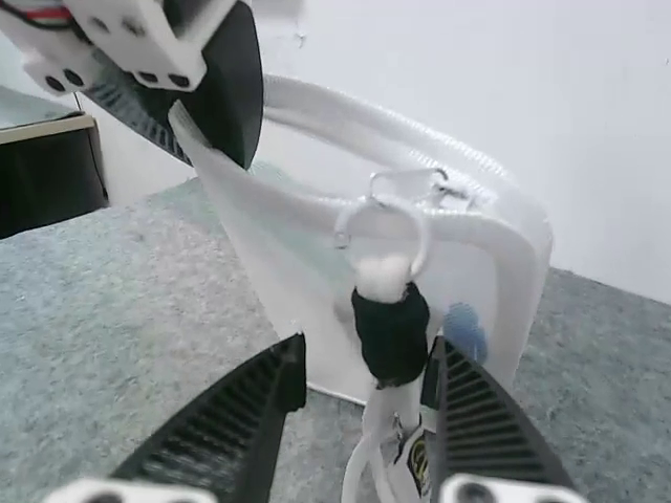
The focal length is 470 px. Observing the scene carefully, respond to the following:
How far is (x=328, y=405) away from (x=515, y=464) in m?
0.20

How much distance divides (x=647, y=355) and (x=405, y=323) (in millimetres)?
259

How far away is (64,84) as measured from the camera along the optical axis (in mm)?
140

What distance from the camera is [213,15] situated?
0.12 meters

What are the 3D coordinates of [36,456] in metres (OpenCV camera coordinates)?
(-0.163, 0.108, 0.249)

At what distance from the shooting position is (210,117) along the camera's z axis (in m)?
0.14

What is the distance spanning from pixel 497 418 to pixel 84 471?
23.5cm

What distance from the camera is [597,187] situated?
370 mm

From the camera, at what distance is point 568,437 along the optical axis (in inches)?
9.92

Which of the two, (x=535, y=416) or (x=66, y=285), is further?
(x=66, y=285)

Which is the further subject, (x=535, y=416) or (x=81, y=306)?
(x=81, y=306)

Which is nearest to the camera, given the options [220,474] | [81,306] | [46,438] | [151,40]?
[220,474]

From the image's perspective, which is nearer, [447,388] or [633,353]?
[447,388]

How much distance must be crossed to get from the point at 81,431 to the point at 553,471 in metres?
0.27

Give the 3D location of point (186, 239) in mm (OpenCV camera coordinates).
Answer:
(-145, -12, 436)

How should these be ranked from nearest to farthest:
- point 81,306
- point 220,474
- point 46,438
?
1. point 220,474
2. point 46,438
3. point 81,306

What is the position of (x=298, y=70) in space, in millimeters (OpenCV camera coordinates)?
(-57, -227, 592)

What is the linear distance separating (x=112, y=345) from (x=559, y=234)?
0.35m

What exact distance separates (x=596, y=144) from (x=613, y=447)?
22.9 centimetres

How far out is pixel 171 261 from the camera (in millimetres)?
405

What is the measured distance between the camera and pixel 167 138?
0.526ft

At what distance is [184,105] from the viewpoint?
0.14 m

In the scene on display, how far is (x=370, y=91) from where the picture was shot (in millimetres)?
522
